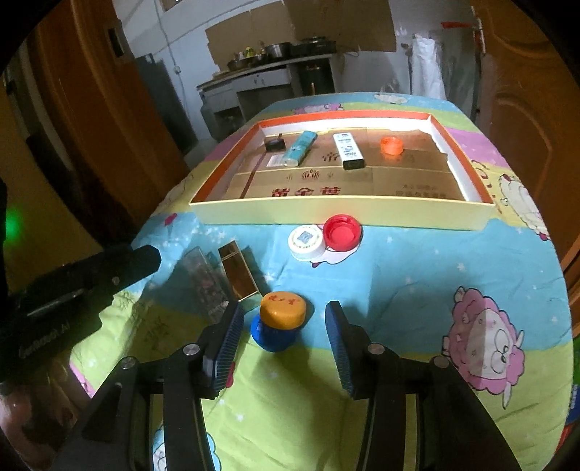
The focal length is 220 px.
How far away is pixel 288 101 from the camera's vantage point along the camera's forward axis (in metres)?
0.558

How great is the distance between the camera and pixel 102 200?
0.240 m

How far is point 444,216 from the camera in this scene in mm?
149

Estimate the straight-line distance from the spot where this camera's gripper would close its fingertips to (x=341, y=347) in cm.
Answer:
5.0

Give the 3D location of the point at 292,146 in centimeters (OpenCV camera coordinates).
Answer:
(0.9, -13.3, 27.2)

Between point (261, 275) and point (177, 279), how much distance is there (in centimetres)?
9.0

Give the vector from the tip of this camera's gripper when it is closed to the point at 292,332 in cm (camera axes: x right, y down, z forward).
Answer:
(0.3, 1.7, 0.7)

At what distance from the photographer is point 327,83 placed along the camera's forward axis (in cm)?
134.0

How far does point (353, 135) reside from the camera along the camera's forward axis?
0.295 metres

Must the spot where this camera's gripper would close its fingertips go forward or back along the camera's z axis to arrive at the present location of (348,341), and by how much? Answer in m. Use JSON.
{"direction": "back", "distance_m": 0.045}

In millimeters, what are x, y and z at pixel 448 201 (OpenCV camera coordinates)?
(126, -36, 137)

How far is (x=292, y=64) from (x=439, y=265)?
1759 millimetres

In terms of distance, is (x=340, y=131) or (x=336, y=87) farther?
(x=336, y=87)

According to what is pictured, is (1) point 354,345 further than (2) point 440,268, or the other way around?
(2) point 440,268

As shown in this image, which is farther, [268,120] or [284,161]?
[268,120]

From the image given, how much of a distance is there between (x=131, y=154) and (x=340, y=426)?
0.395 meters

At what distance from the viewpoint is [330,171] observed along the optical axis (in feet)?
0.796

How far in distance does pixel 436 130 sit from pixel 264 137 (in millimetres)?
290

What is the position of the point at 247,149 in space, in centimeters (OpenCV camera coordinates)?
(-5.9, -15.4, 32.2)

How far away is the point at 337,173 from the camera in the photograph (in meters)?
0.238

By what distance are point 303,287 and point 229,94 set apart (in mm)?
1980

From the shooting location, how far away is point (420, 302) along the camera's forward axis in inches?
5.14

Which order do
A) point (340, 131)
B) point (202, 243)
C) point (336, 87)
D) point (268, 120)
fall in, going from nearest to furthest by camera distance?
point (202, 243), point (340, 131), point (268, 120), point (336, 87)

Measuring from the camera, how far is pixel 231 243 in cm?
19.0

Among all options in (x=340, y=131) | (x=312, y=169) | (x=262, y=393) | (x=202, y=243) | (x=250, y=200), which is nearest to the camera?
(x=262, y=393)

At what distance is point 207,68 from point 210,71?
0.052m

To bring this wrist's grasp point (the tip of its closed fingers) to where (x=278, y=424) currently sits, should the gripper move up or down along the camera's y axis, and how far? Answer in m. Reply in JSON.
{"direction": "down", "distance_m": 0.070}
